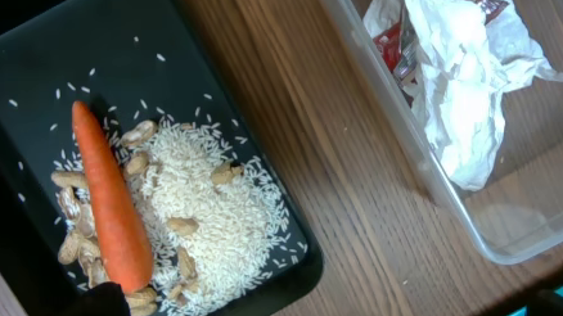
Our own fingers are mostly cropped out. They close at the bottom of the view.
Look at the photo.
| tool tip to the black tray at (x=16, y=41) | 32 cm |
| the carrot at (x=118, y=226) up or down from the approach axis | down |
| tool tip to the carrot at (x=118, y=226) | 23 cm |
